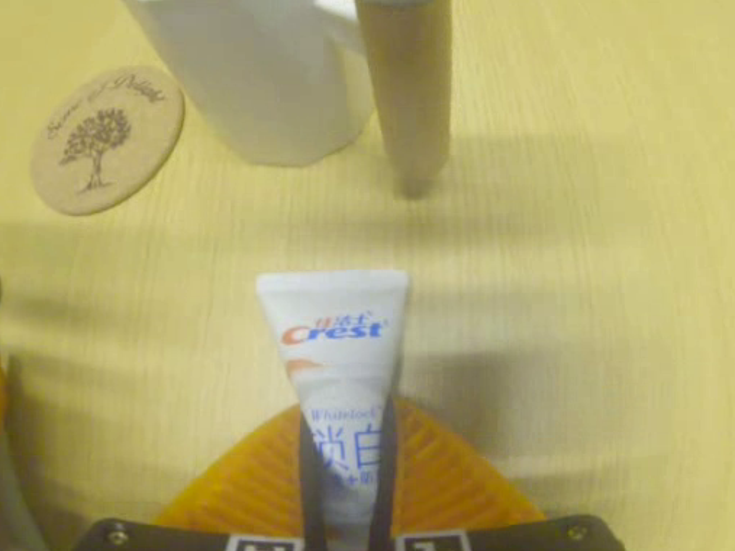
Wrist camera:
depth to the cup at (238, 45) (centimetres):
12.4
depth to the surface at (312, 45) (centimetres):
13.3
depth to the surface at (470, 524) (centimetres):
8.7
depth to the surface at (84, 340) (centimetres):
17.9
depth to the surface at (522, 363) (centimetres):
16.5
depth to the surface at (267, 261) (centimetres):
18.4
